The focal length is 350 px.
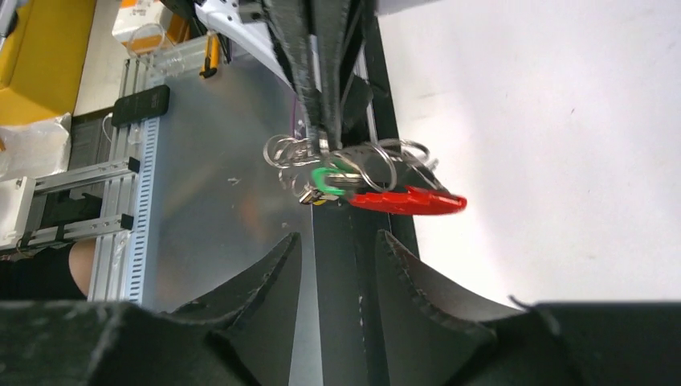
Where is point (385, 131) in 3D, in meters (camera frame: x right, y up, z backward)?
(0.077, 0.113, -0.609)

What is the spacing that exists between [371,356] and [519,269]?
245 mm

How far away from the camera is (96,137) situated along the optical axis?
1855 millimetres

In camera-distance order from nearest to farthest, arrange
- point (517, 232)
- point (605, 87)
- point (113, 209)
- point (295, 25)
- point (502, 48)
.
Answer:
point (295, 25), point (517, 232), point (605, 87), point (502, 48), point (113, 209)

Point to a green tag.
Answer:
(325,178)

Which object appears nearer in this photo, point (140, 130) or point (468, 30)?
point (468, 30)

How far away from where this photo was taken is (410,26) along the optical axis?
0.662m

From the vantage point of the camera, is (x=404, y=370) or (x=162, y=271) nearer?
(x=404, y=370)

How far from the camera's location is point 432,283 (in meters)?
0.088

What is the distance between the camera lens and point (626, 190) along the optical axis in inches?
19.05

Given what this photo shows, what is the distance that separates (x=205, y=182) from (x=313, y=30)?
0.571m

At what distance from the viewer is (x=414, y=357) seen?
0.071 m

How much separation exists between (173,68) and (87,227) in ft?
1.273

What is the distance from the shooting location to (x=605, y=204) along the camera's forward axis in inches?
19.09

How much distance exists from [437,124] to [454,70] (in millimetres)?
109

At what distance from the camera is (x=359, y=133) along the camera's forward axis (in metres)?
0.590

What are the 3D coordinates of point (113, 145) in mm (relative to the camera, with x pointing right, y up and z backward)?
(-505, 111, -763)

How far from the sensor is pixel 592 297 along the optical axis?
17.89 inches
